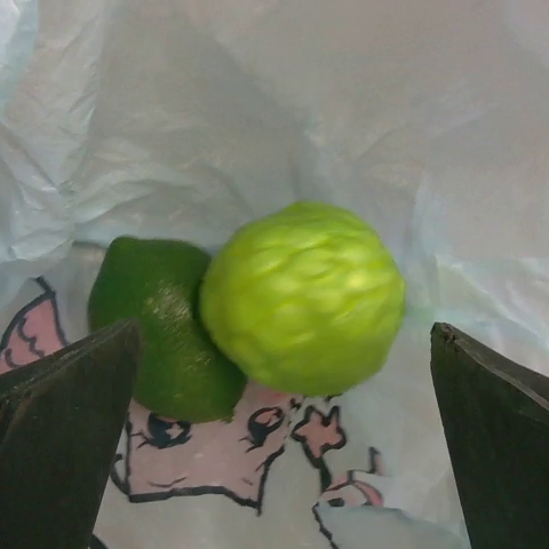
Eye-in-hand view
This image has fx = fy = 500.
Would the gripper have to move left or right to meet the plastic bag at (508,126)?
right

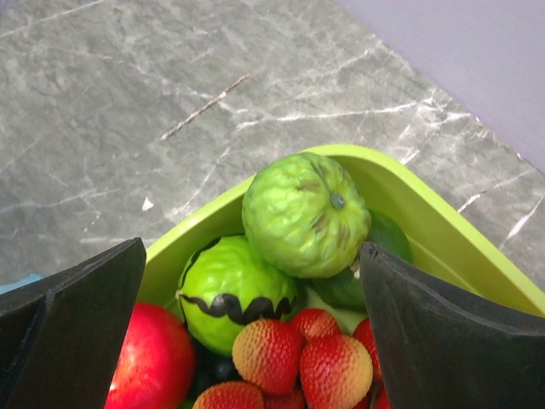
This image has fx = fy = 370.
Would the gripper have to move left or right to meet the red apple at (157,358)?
left

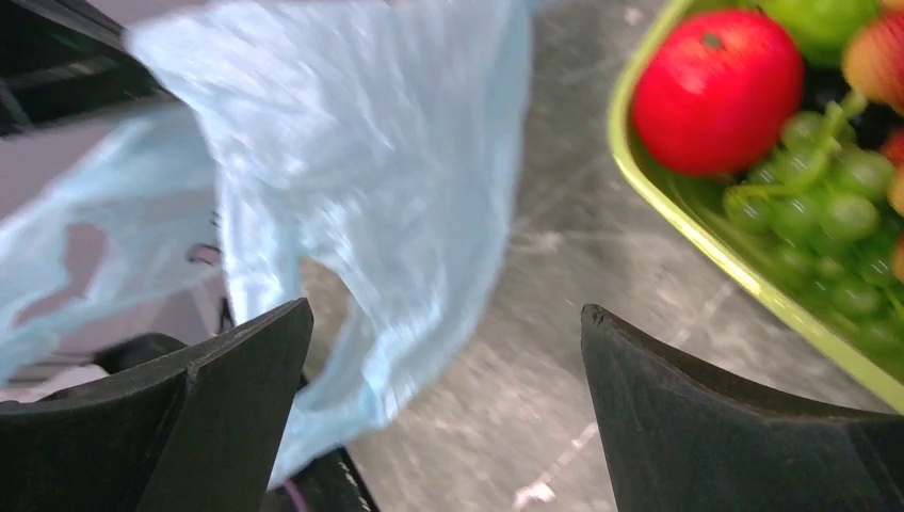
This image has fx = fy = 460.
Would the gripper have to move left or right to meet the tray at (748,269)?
right

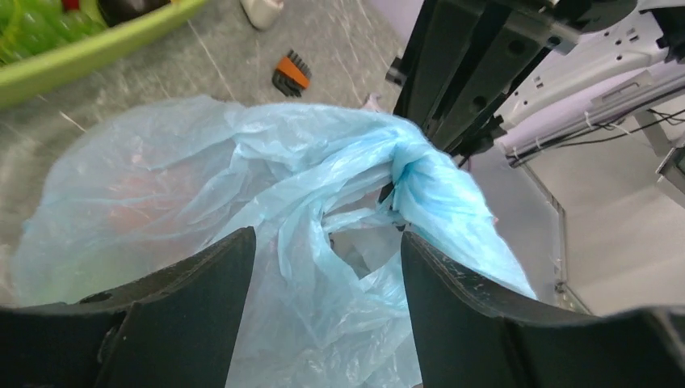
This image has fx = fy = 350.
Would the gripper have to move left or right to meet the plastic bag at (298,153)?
left

